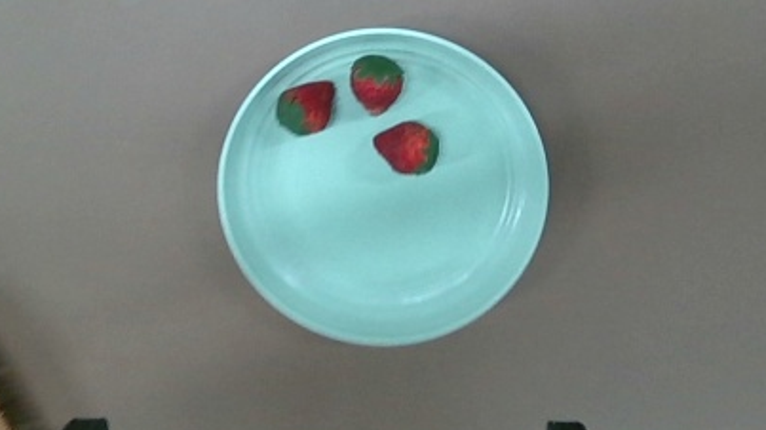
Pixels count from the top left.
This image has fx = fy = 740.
(1) If the arm's fingers were set just wide enough for the strawberry near (405, 145), would they be too narrow for the round pale mint-green shallow plate near (377, 255)?
Solution: yes
(2) If only a small saucer is free to put one down on, which would fit on it less easily, the strawberry near (405, 145) or the round pale mint-green shallow plate near (377, 255)?
Solution: the round pale mint-green shallow plate
